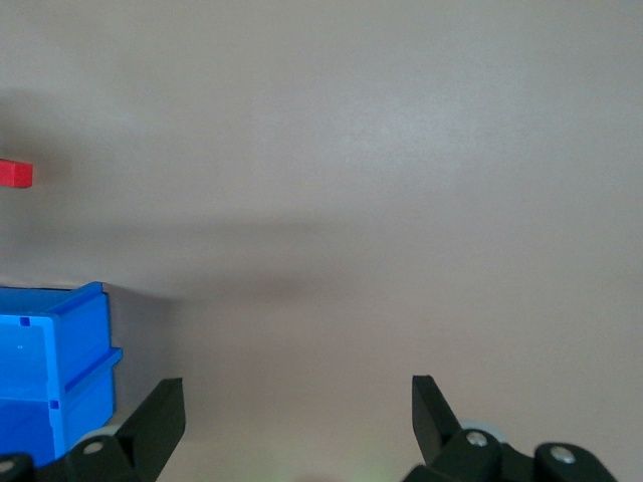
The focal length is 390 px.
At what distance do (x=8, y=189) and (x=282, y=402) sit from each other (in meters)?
0.564

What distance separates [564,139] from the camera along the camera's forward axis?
21.65 inches

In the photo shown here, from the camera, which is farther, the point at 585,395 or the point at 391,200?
the point at 585,395

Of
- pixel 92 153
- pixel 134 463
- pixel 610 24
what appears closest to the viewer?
pixel 134 463

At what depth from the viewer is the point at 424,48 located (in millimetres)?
538

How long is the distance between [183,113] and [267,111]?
5.01 inches

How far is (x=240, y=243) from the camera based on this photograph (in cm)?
61.0

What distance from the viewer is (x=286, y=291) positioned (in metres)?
0.621

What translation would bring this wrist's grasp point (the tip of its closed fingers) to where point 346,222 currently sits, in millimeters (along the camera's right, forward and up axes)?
(44, 429, 90)

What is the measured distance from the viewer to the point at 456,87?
1.789 ft

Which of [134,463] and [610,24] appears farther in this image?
[610,24]

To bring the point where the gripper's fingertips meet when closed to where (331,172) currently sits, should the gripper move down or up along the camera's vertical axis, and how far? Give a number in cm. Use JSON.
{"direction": "up", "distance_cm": 16.4}

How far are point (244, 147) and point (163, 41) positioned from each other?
0.618 feet

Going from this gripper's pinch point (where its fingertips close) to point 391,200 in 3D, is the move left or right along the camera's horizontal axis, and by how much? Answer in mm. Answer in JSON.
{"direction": "right", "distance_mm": 111}

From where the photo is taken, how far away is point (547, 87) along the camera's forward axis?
0.538 meters

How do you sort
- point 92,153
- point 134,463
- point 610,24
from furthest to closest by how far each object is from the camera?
point 92,153
point 610,24
point 134,463

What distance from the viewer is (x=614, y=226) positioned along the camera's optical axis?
57.0 centimetres

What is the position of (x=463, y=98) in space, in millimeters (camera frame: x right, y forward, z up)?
(198, 548, 204)

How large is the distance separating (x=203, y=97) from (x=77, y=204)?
0.266 m

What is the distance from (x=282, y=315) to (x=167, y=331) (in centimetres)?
19.9

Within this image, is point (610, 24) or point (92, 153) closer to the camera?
point (610, 24)

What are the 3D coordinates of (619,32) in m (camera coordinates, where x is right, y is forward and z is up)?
(0.397, 0.519, 0.282)

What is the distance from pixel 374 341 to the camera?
2.061 feet

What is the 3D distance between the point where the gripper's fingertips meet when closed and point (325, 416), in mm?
550

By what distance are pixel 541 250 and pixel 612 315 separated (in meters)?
0.157

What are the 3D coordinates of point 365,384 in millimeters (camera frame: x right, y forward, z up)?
(68, 644, -235)

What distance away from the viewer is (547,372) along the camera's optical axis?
2.036 feet
